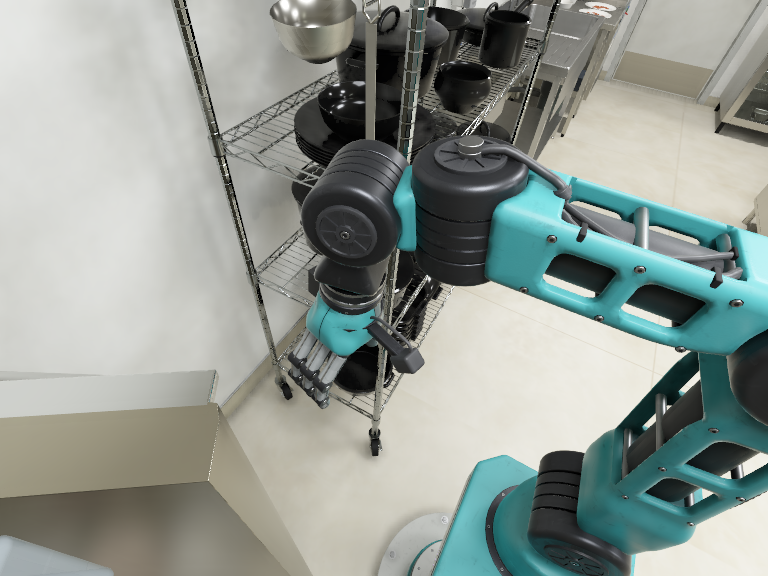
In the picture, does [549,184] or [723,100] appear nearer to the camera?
[549,184]

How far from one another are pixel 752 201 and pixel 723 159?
0.612m

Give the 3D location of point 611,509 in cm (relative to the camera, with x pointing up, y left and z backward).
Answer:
(-21.7, -22.3, -39.4)

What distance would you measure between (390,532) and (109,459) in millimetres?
1386

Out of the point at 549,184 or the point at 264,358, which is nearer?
the point at 549,184

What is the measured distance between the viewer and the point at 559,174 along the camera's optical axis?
262 mm

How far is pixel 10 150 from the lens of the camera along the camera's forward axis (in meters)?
0.683

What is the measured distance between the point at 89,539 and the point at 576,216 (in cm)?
48.4

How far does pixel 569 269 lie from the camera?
0.253 meters

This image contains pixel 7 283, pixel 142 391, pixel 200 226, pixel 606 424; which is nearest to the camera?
pixel 142 391

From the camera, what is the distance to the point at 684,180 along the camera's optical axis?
313.8 cm

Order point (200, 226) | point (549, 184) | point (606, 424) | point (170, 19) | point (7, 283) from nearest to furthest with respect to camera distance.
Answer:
point (549, 184) → point (7, 283) → point (170, 19) → point (200, 226) → point (606, 424)

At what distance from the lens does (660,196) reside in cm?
296.8

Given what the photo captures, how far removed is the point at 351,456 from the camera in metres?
1.598

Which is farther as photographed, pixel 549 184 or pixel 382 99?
pixel 382 99

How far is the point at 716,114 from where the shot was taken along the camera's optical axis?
4.009 meters

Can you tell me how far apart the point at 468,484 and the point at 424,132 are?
0.693 metres

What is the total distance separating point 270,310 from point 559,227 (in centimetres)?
152.9

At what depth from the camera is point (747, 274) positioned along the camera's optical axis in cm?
21.4

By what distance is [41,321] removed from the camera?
84.5cm

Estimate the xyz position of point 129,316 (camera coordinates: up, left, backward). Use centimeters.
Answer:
(-7.4, 65.7, -103.9)

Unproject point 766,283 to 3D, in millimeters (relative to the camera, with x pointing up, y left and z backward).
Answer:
(2, -200, -211)

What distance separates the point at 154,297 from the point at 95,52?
0.583 metres
